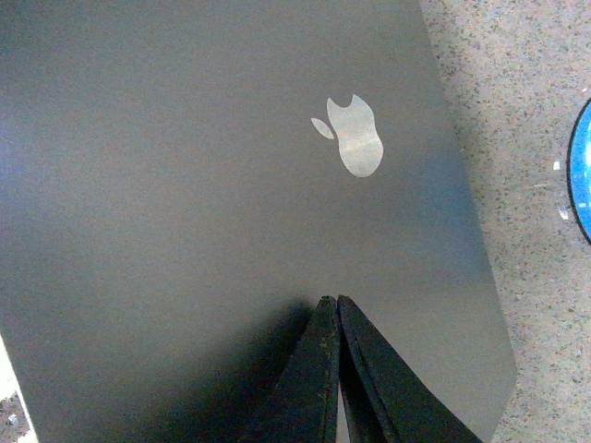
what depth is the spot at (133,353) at roughly 2.7 in
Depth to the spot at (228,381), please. roughly 3.2 in
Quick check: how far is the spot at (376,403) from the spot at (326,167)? roughly 2.7 in
